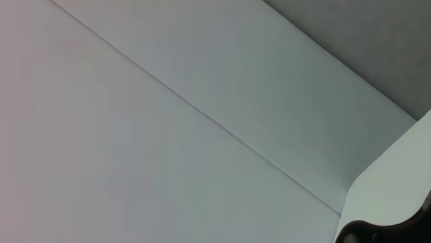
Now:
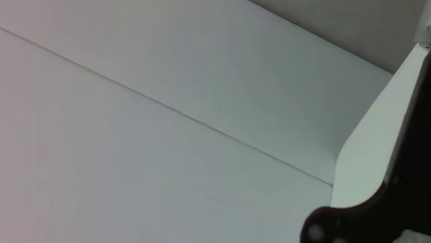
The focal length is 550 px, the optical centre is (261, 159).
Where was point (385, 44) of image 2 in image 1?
[413, 89]
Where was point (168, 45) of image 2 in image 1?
[206, 49]
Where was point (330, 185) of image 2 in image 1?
[338, 213]
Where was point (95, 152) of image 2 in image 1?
[118, 137]
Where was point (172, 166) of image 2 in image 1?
[189, 165]
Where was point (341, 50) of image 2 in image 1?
[370, 86]
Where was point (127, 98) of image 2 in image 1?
[158, 91]
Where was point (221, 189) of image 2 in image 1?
[232, 196]
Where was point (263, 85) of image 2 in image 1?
[289, 105]
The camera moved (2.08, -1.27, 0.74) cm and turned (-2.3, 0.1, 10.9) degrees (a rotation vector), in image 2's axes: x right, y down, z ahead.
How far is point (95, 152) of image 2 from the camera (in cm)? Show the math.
Match in image 1: (118, 137)
Lens distortion: small
With the camera's turn undone = (118, 137) rotated by (2.3, -0.1, -10.9) degrees = (113, 143)
Parallax in x = 113 − 95 = 18 px
Pixels from centre = 113 − 261 = -148 px
Depth = (focal length × move right − pixels from centre × move ahead) ÷ parallax = (550 × 2.08 − (-148) × 0.74) ÷ 18 = (1144 − (-109.52)) ÷ 18 = 1253.52 ÷ 18 = 69.6 cm
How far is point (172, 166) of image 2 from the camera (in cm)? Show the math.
Match in image 1: (189, 165)
Lens distortion: small
With the camera's turn undone = (189, 165) rotated by (2.3, -0.1, -10.9) degrees = (188, 157)
Parallax in x = 188 − 172 = 16 px
Pixels from centre = 188 − 261 = -73 px
Depth = (focal length × move right − pixels from centre × move ahead) ÷ parallax = (550 × 2.08 − (-73) × 0.74) ÷ 16 = (1144 − (-54.02)) ÷ 16 = 1198.02 ÷ 16 = 74.9 cm
